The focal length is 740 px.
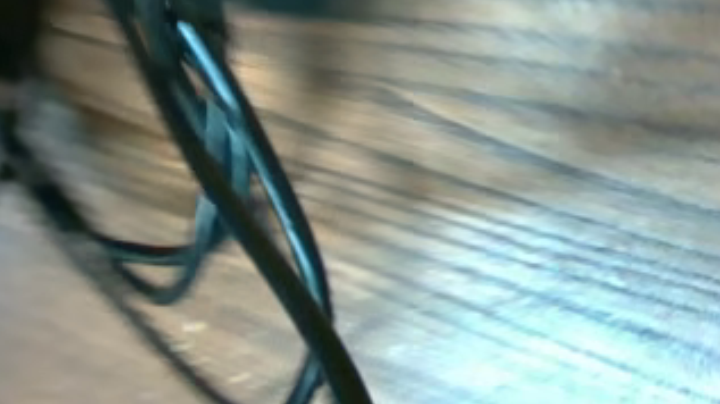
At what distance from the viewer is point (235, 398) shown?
0.225 meters

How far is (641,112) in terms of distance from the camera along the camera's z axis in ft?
0.457

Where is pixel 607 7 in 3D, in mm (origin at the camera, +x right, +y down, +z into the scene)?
(46, -36, 135)

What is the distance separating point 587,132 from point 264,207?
0.082 metres

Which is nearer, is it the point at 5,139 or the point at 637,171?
the point at 637,171

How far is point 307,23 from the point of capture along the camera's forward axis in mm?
164

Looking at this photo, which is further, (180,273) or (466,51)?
(180,273)

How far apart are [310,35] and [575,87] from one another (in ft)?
0.195

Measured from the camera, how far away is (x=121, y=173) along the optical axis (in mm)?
209

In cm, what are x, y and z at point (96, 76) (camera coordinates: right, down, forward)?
(-6.9, -3.3, 19.9)

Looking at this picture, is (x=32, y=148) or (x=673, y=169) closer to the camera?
(x=673, y=169)

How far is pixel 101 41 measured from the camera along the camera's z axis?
7.61 inches

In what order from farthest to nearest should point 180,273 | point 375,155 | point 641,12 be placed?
1. point 180,273
2. point 375,155
3. point 641,12

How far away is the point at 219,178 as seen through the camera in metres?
0.185

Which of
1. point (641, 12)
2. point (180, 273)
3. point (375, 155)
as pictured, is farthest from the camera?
point (180, 273)

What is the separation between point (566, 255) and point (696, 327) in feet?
0.101

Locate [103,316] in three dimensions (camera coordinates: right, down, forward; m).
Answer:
(-0.080, 0.036, 0.237)

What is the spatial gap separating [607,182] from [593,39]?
0.096 feet

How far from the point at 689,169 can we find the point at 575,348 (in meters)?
0.050

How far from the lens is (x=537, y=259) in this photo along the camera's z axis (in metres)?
0.161

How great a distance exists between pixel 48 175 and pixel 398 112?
4.60 inches

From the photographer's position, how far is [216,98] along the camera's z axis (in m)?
0.178

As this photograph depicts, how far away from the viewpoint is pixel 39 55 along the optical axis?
0.673 feet
